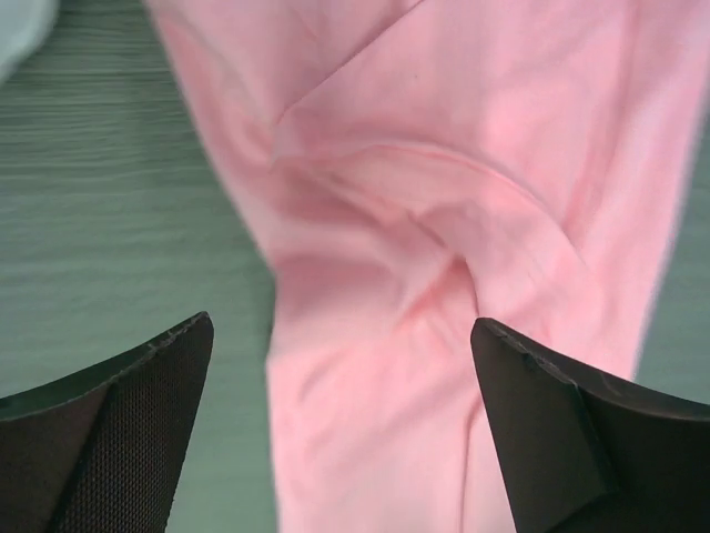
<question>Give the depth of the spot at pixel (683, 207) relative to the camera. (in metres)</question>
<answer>0.224 metres</answer>
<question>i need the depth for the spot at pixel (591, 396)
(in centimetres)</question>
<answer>7.7 centimetres</answer>
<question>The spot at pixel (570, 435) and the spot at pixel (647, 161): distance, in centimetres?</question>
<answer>18.6 centimetres</answer>
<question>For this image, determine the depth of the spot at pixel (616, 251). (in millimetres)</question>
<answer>230 millimetres</answer>
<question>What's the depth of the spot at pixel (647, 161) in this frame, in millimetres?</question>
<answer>213 millimetres</answer>
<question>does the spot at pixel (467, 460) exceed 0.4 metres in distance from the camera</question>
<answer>No</answer>
